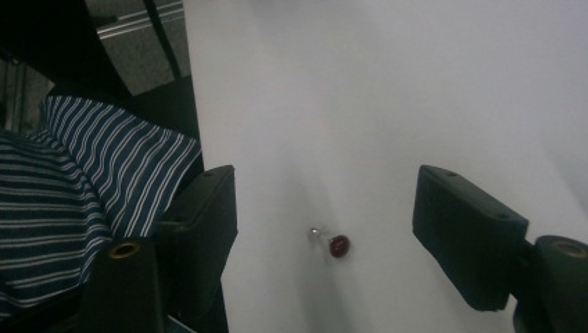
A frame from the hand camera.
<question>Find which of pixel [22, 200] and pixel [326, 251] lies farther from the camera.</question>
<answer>pixel [22, 200]</answer>
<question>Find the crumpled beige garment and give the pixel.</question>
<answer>not in frame</answer>
